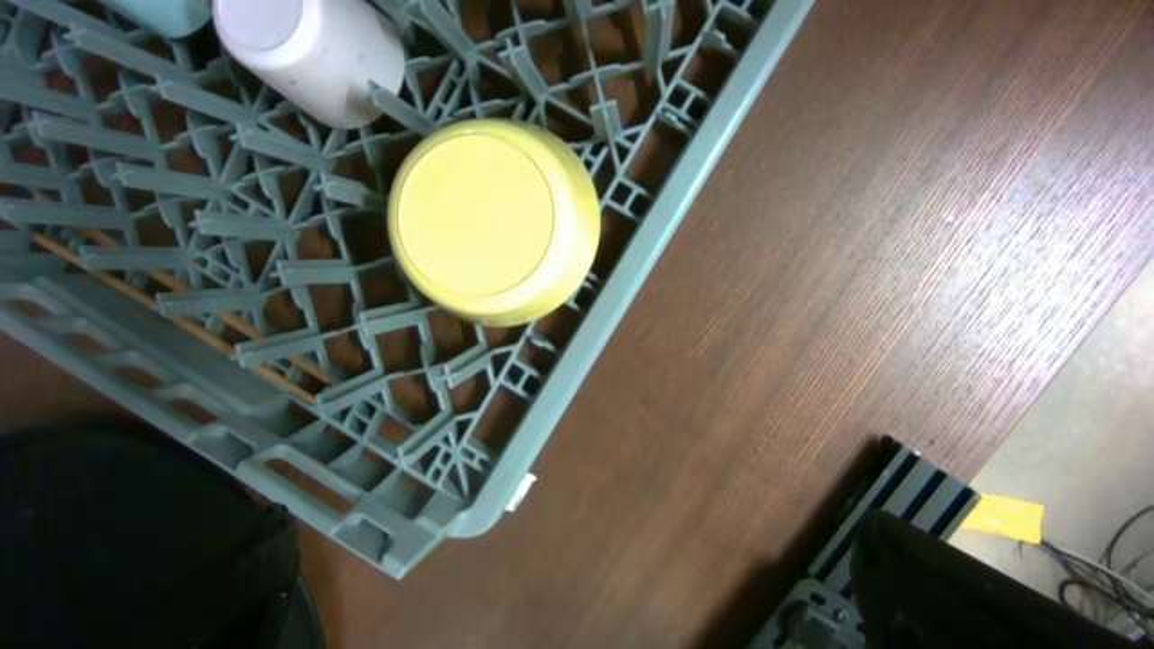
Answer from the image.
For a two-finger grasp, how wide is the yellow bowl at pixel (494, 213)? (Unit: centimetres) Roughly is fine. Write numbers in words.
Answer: Eleven centimetres
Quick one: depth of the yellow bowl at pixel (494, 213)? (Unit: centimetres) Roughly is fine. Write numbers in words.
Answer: Thirty centimetres
